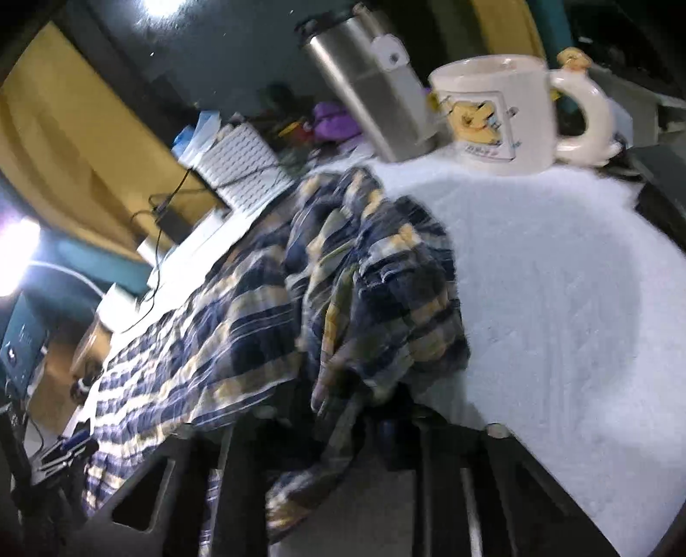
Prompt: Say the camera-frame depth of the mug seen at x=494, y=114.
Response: About 0.129 meters

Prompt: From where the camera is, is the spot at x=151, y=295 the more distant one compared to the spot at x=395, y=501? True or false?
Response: True

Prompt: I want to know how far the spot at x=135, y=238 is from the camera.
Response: About 0.408 meters

